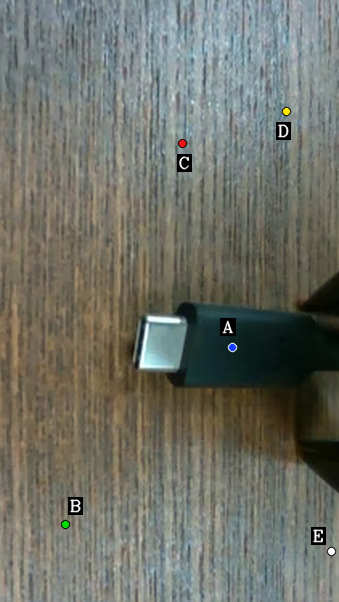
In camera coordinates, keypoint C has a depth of 8cm.
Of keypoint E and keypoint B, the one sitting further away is keypoint E.
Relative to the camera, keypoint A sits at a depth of 8cm.
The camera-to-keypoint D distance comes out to 9cm.
